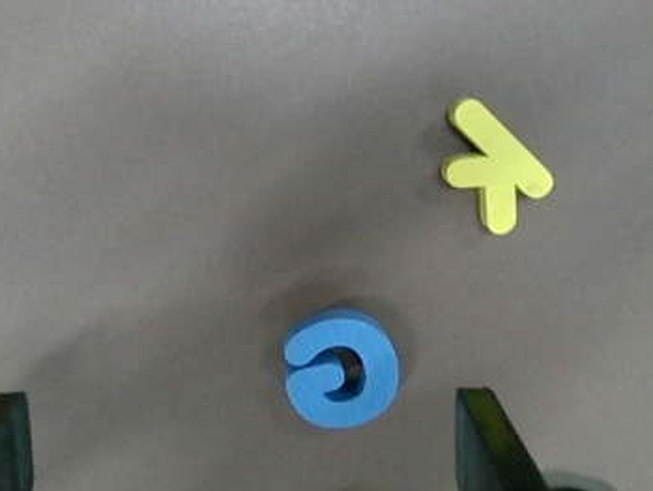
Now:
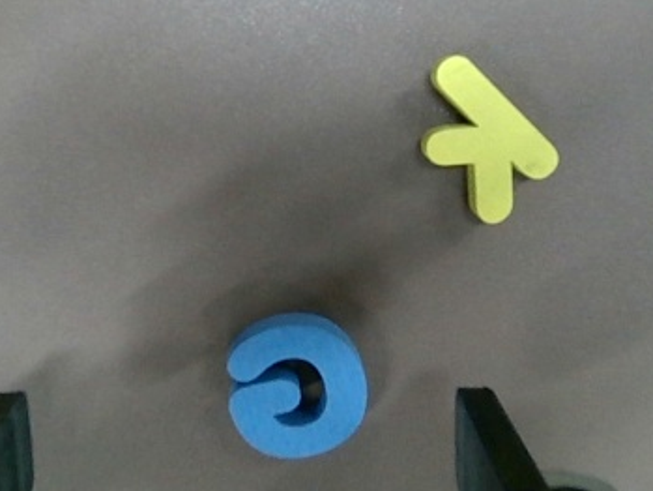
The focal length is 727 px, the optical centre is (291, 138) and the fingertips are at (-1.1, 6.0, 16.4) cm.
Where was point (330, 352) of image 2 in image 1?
[369, 341]
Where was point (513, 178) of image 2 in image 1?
[517, 198]
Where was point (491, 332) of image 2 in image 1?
[499, 324]
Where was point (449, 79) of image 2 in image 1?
[464, 118]
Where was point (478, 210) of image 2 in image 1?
[488, 223]
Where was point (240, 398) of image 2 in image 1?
[295, 379]
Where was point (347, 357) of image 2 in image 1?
[382, 344]
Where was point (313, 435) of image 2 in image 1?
[354, 409]
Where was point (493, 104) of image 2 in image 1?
[500, 138]
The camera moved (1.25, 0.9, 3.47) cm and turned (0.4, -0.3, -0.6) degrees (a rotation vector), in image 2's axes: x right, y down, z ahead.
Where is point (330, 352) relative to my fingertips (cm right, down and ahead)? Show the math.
Match in image 1: (369, 341)
Lens distortion: small
With the camera's turn undone = (369, 341) rotated by (-0.4, 0.3, 0.6) degrees = (371, 347)
Shift in x = 371 - 330 = 41 px
Pixels from centre = 371 - 291 = 80 px
Depth = (focal length * move right - pixels from centre * move ahead) / shift = (727 * 1.25 - 80 * 3.47) / 41 = (908.75 - 277.6) / 41 = 631.15 / 41 = 15.4 cm
Right of the camera = (x - centre x) * depth / focal length = (330 - 291) * 15.4 / 727 = 0.8 cm
Down from the camera = (y - centre y) * depth / focal length = (352 - 138) * 15.4 / 727 = 4.5 cm
Offset = (right, down, depth) - fingertips = (0.8, 4.5, 15.4) - (-1.1, 6.0, 16.4) = (1.9, -1.5, -1.0) cm
Between the fingers? maybe
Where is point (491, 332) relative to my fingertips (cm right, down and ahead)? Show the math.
Match in image 1: (499, 324)
Lens distortion: small
With the camera's turn undone = (499, 324) rotated by (-0.4, 0.3, 0.6) degrees = (502, 332)
Shift in x = 502 - 491 = 11 px
Pixels from centre = 502 - 291 = 211 px
Depth = (focal length * move right - pixels from centre * move ahead) / shift = (727 * 1.25 - 211 * 3.47) / 11 = (908.75 - 732.17) / 11 = 176.58 / 11 = 16.1 cm
Right of the camera = (x - centre x) * depth / focal length = (491 - 291) * 16.1 / 727 = 4.4 cm
Down from the camera = (y - centre y) * depth / focal length = (332 - 138) * 16.1 / 727 = 4.3 cm
Offset = (right, down, depth) - fingertips = (4.4, 4.3, 16.1) - (-1.1, 6.0, 16.4) = (5.5, -1.7, -0.3) cm
Between the fingers? no
